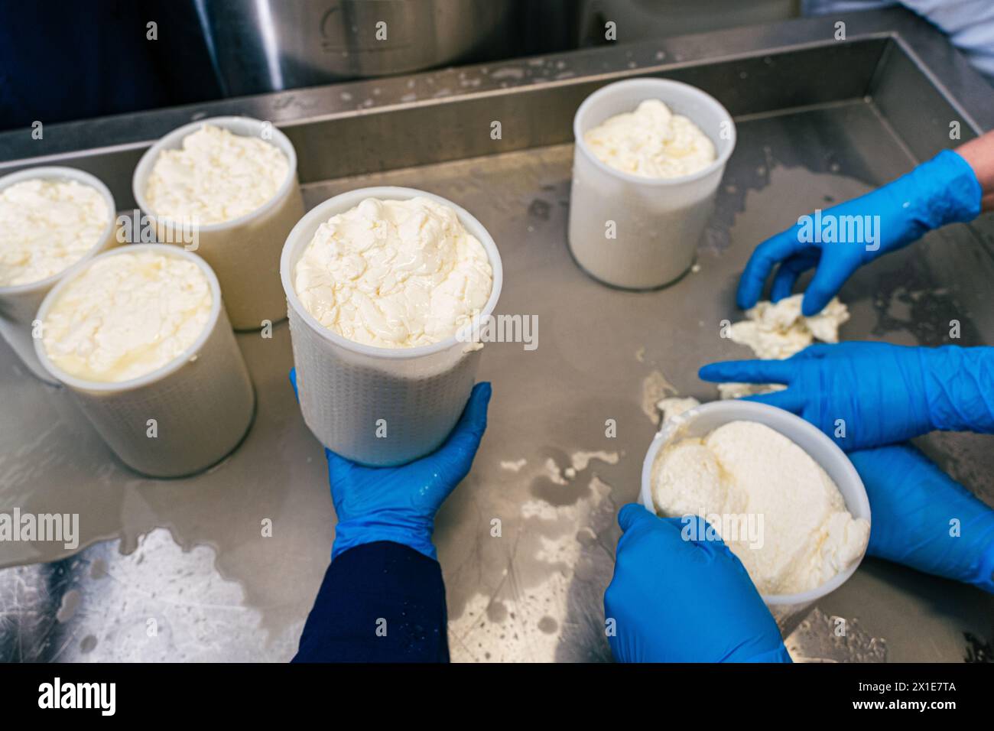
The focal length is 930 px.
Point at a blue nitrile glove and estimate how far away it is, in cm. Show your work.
Position in the image: (890, 232)
Opposite edges: (736, 297), (975, 174)
Apparent size = √((975 − 736)² + (297 − 174)²) = 269 px
Physical size ≈ 19.3 cm
Depth = focal length × physical size / apparent size = 930 × 19.3 / 269 = 66.7 cm
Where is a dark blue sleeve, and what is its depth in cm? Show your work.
Position in the image: (378, 609)
Opposite edges: (301, 635), (444, 587)
Apparent size = √((444 − 301)² + (635 − 587)²) = 151 px
Physical size ≈ 8.2 cm
Depth = focal length × physical size / apparent size = 930 × 8.2 / 151 = 50.5 cm
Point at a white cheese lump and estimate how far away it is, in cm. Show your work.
Position in the image: (764, 492)
Opposite edges: (670, 445), (855, 560)
Apparent size = √((855 − 670)² + (560 − 445)²) = 218 px
Physical size ≈ 12.6 cm
Depth = focal length × physical size / apparent size = 930 × 12.6 / 218 = 53.8 cm
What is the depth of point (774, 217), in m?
0.76
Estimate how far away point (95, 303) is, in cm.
54.8
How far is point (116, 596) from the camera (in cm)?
56.6
